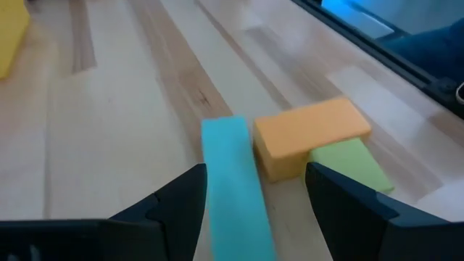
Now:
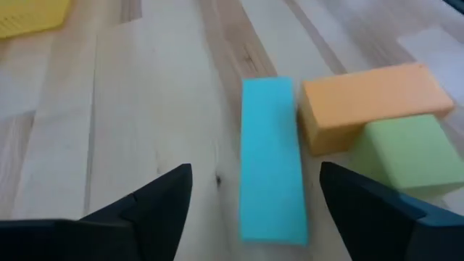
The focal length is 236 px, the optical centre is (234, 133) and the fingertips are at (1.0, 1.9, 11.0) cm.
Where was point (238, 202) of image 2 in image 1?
[208, 237]
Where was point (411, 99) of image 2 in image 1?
[342, 127]
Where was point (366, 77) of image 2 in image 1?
[306, 112]
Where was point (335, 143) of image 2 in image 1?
[288, 170]
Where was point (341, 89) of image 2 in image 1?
[287, 123]
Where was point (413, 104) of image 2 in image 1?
[344, 131]
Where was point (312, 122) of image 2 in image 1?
[266, 154]
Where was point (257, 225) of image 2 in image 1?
[228, 256]
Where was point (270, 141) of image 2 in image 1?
[233, 175]
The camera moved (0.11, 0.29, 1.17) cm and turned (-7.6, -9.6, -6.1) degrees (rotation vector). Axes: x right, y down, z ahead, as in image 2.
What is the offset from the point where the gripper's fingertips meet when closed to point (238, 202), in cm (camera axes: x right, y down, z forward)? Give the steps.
Match in image 1: (208, 237)
Lens distortion: small
With the camera's turn undone = (208, 237) rotated by (7.6, 9.6, 6.1) degrees = (239, 200)
Disparity in y = 200 − 202 = -2 px, too small to triangulate
Depth ≈ 12.1 cm
Right of the camera = (x − centre x) × depth ÷ focal length = (238 − 234) × 12.1 ÷ 236 = 0.2 cm
Down from the camera = (y − centre y) × depth ÷ focal length = (202 − 133) × 12.1 ÷ 236 = 3.5 cm
From the fingertips = (right, down, depth) − fingertips = (0.2, 3.5, 12.1) − (1.0, 1.9, 11.0) = (-0.8, 1.6, 1.1) cm
Between the fingers? no
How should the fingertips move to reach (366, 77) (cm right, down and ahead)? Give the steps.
Match in image 1: (306, 112)
Lens distortion: small
With the camera's turn undone = (306, 112) rotated by (7.6, 9.6, 6.1) degrees = (358, 88)
Disparity in y = 88 − 77 = 11 px
Pixels from centre = 88 − 133 = -45 px
Depth = (focal length × move down − pixels from centre × move ahead) ÷ disparity = (236 × 0.29 − (-45) × 1.17) ÷ 11 = (68.44 − (-52.65)) ÷ 11 = 121.09 ÷ 11 = 11.0 cm
Right of the camera = (x − centre x) × depth ÷ focal length = (366 − 234) × 11.0 ÷ 236 = 6.2 cm
Down from the camera = (y − centre y) × depth ÷ focal length = (77 − 133) × 11.0 ÷ 236 = -2.6 cm
From the fingertips = (right, down, depth) − fingertips = (6.2, -2.6, 11.0) − (1.0, 1.9, 11.0) = (5.2, -4.5, 0.0) cm
Between the fingers? no
